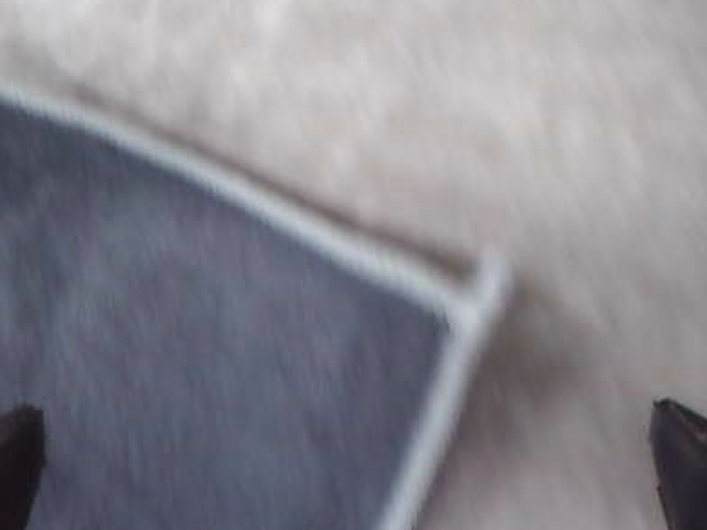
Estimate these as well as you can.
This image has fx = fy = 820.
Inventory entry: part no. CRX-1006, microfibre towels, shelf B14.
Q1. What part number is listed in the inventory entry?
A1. The part number listed is CRX-1006.

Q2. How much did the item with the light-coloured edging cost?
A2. Can't tell from the photo

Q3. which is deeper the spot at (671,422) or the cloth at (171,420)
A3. the cloth at (171,420)

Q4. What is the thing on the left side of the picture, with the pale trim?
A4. A dark grey-blue cloth

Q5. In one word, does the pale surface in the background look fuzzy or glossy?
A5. Fuzzy

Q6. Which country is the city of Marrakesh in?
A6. Marrakesh is in Morocco.

